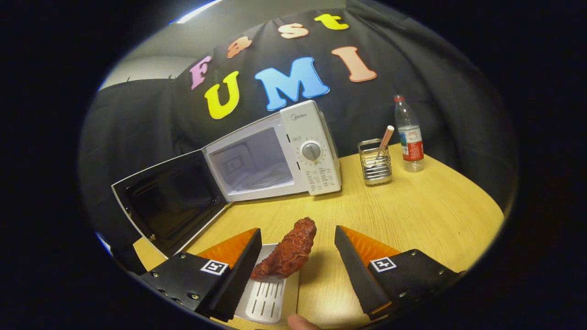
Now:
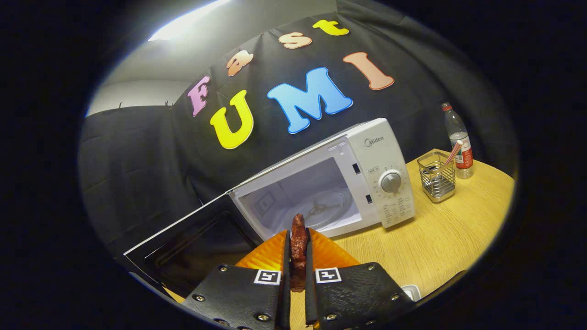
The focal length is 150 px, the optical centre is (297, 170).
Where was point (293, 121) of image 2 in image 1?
[272, 100]
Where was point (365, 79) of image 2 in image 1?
[347, 70]
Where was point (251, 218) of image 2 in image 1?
[214, 172]
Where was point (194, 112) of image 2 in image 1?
[192, 86]
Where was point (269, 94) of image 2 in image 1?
[257, 76]
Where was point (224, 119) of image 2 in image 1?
[216, 94]
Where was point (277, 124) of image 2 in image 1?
[258, 102]
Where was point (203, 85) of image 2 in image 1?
[205, 63]
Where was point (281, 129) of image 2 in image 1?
[261, 105]
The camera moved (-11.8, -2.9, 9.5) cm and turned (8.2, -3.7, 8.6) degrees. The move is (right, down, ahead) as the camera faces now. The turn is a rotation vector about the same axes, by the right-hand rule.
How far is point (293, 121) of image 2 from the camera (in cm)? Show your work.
In image 1: (272, 100)
Lens distortion: too large to triangulate
Depth ≈ 66.2 cm
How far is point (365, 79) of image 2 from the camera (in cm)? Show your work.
In image 1: (347, 70)
Lens distortion: too large to triangulate
Depth ≈ 53.5 cm
